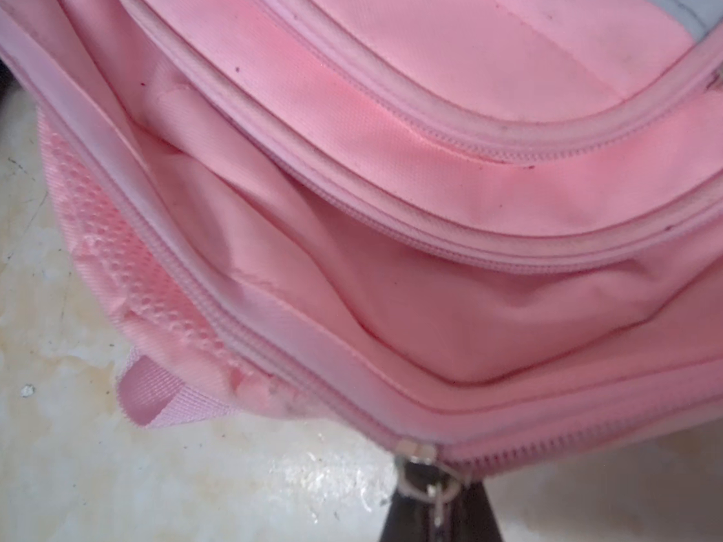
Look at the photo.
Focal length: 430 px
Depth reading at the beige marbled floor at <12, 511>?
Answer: ~22.0 centimetres
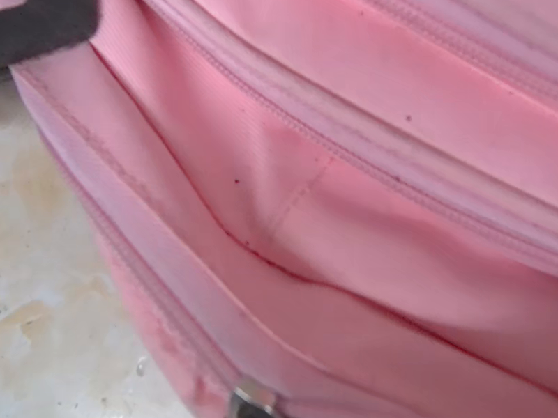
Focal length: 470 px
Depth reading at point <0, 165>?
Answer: ~19.2 centimetres
